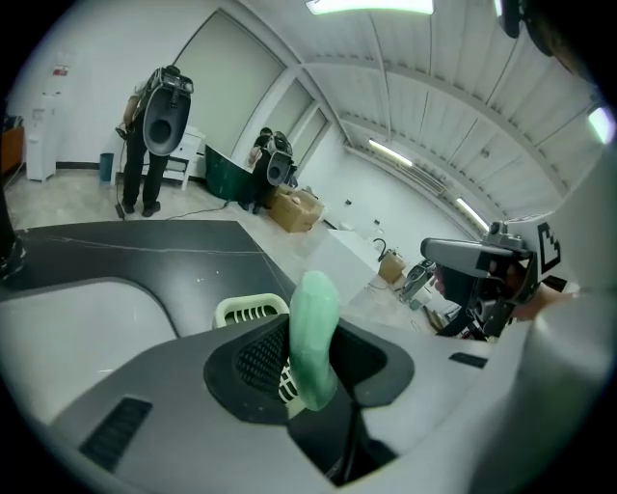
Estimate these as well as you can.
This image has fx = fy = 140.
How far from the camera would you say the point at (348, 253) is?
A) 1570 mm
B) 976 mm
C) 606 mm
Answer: A
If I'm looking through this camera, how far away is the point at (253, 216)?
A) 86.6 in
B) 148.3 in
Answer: A
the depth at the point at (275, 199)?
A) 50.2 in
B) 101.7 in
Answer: B
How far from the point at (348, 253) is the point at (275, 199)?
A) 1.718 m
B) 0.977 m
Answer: A
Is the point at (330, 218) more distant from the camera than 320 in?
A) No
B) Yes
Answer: A
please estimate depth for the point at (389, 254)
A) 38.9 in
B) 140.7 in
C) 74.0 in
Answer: B
